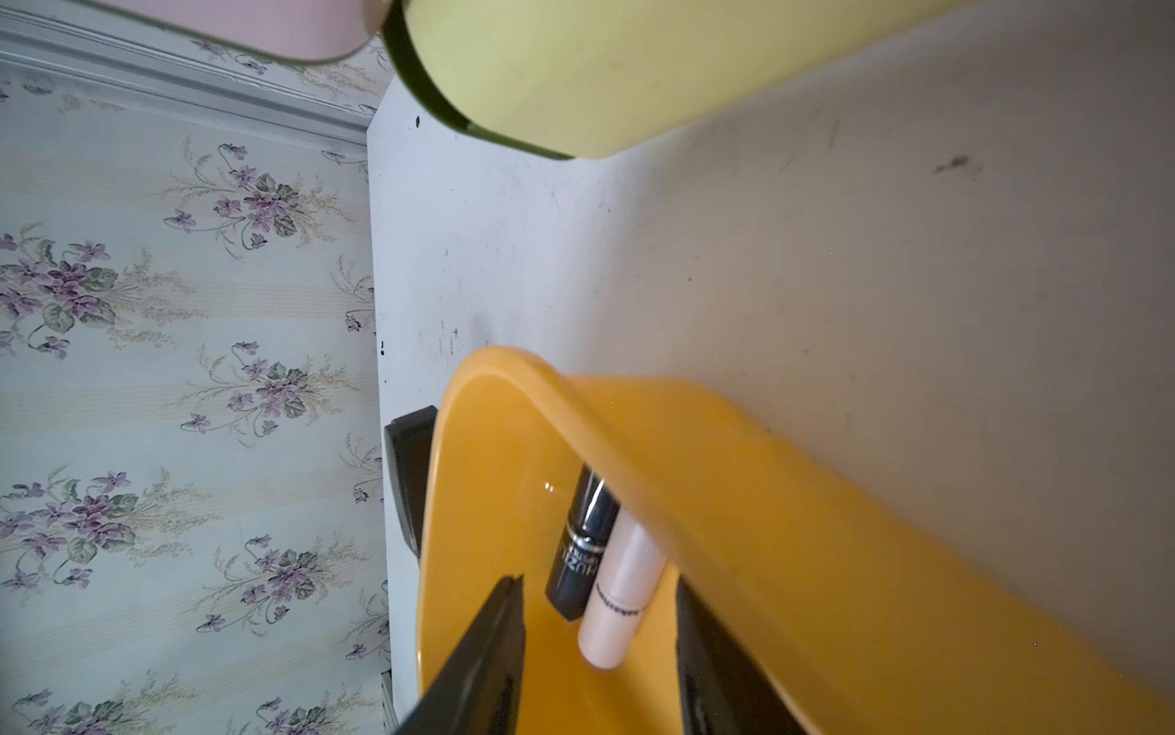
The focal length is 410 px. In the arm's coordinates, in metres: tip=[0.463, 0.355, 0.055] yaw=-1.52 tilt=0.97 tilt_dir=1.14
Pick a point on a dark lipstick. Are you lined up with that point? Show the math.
Dark lipstick: at (581, 546)
Where the gripper would land if it went straight down: (714, 541)
Gap right in the image ~ -0.040 m
Gap up in the image ~ -0.011 m
Image right, in the arm's axes = (cos(yaw), sin(yaw)) = (cos(-1.52), sin(-1.52)) = (0.051, -0.999)
Image up, in the arm's axes = (-sin(yaw), cos(yaw)) = (0.999, 0.051)
Move = gap right * image right + gap up * image up = -0.040 * (0.051, -0.999) + (-0.011) * (0.999, 0.051) = (-0.013, 0.039) m
New position = tip + move = (0.463, 0.355) + (-0.013, 0.039) = (0.450, 0.394) m
Length of the move = sqrt((-0.013)**2 + 0.039**2) = 0.041 m
Lined up (within 0.02 m)? 0.041 >= 0.02, so no
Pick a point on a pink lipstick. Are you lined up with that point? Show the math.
Pink lipstick: at (620, 591)
Where the gripper would land if it went straight down: (714, 541)
Gap right in the image ~ -0.022 m
Gap up in the image ~ -0.019 m
Image right, in the arm's axes = (cos(yaw), sin(yaw)) = (cos(-1.52), sin(-1.52)) = (0.051, -0.999)
Image up, in the arm's axes = (-sin(yaw), cos(yaw)) = (0.999, 0.051)
Move = gap right * image right + gap up * image up = -0.022 * (0.051, -0.999) + (-0.019) * (0.999, 0.051) = (-0.020, 0.021) m
New position = tip + move = (0.463, 0.355) + (-0.020, 0.021) = (0.443, 0.376) m
Length of the move = sqrt((-0.020)**2 + 0.021**2) = 0.029 m
Lined up (within 0.02 m)? 0.029 >= 0.02, so no
